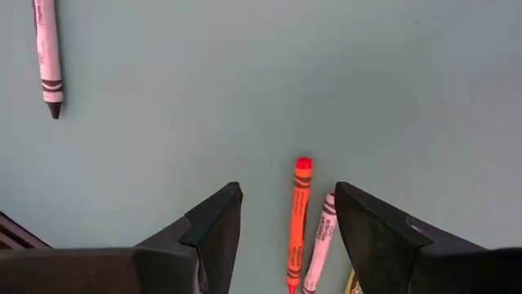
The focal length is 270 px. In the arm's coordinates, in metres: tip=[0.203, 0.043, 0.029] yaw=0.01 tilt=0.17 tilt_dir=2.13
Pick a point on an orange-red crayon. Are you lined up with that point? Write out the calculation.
Orange-red crayon: pixel (299, 220)
Going straight down, the gripper lands at: (288, 169)
Gap right in the image ≈ 0.007 m
Gap up in the image ≈ -0.028 m
Image right, in the arm's axes = (cos(yaw), sin(yaw)) = (cos(0.01), sin(0.01)) = (1.000, 0.010)
Image up, in the arm's axes = (-sin(yaw), cos(yaw)) = (-0.010, 1.000)
Move = gap right × image right + gap up × image up = 0.007 × (1.000, 0.010) + (-0.028) × (-0.010, 1.000) = (0.007, -0.028) m
Goal = tip + move = (0.203, 0.043) + (0.007, -0.028) = (0.210, 0.015) m
Distance to move = √(0.007² + (-0.028)²) = 0.029 m
Lined up (within 0.02 m)? 0.029 ≥ 0.02, so no
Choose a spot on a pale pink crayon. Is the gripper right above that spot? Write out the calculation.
Pale pink crayon: pixel (320, 240)
Going straight down, the gripper lands at: (288, 169)
Gap right in the image ≈ 0.019 m
Gap up in the image ≈ -0.042 m
Image right, in the arm's axes = (cos(yaw), sin(yaw)) = (cos(0.01), sin(0.01)) = (1.000, 0.010)
Image up, in the arm's axes = (-sin(yaw), cos(yaw)) = (-0.010, 1.000)
Move = gap right × image right + gap up × image up = 0.019 × (1.000, 0.010) + (-0.042) × (-0.010, 1.000) = (0.019, -0.042) m
Goal = tip + move = (0.203, 0.043) + (0.019, -0.042) = (0.222, 0.001) m
Distance to move = √(0.019² + (-0.042)²) = 0.046 m
Lined up (within 0.02 m)? 0.046 ≥ 0.02, so no
